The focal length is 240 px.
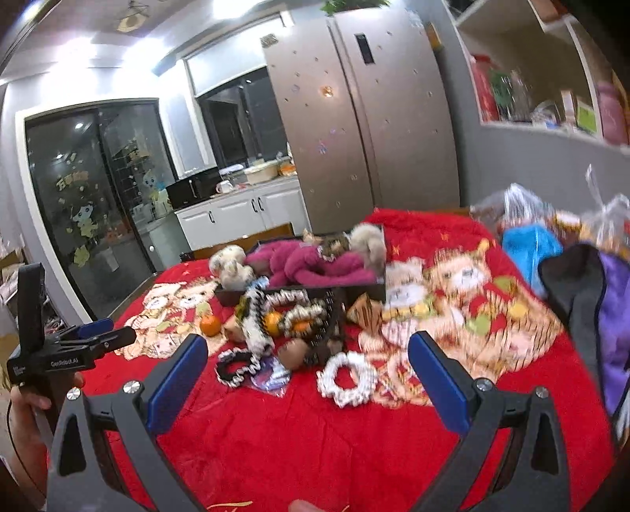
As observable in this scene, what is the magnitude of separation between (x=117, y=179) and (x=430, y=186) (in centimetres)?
230.7

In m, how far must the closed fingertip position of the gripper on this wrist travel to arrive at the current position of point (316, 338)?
0.178

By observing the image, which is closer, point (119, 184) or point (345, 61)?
point (345, 61)

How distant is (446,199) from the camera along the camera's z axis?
116.4 centimetres

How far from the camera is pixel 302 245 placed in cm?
44.6

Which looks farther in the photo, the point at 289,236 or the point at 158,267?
the point at 158,267

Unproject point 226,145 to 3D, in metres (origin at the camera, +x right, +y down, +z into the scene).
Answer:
(-0.831, -1.196, 2.157)

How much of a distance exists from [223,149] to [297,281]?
2288 millimetres

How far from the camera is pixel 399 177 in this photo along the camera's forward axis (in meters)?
1.172

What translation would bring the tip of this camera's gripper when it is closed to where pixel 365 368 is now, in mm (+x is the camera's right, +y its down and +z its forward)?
(63, 80, 117)

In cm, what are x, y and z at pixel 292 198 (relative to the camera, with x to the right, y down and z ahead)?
(-11.8, -48.8, 178.9)

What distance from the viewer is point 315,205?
4.488 ft

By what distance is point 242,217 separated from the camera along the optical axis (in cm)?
195.1

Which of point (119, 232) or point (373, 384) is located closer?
point (373, 384)

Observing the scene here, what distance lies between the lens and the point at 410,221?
52.6 cm

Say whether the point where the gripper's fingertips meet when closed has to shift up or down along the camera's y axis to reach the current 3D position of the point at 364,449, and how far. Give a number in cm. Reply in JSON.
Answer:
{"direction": "down", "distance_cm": 13.7}

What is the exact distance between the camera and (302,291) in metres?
0.372

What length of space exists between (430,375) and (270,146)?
7.589 feet

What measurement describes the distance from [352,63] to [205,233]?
72.31 inches

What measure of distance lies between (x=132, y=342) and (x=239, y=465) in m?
0.168

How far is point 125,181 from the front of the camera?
61.72 inches

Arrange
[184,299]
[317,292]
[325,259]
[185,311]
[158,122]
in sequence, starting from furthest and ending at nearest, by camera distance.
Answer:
[158,122] → [184,299] → [185,311] → [325,259] → [317,292]

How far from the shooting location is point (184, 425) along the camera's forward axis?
22.7cm

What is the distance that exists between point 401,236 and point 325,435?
0.431 m

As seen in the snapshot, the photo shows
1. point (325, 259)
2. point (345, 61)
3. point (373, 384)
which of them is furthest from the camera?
point (345, 61)

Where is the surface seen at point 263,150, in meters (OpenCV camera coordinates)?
(-0.428, -1.067, 2.095)

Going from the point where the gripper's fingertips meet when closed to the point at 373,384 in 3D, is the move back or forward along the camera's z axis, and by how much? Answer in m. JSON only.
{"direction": "forward", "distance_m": 0.100}
